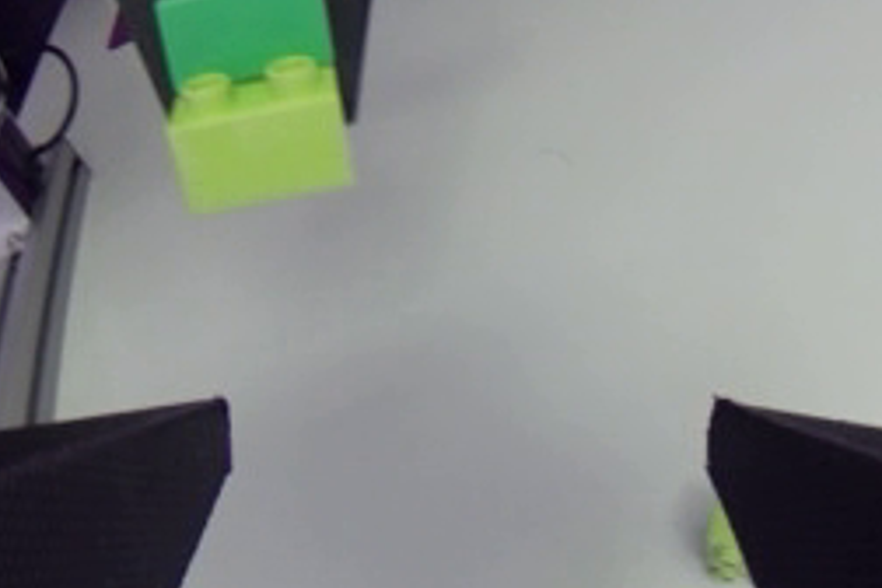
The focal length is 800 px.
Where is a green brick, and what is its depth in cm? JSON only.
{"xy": [257, 134], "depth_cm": 13.6}
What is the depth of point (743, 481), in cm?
9.6
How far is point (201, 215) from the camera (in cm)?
48.1
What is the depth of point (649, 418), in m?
0.310
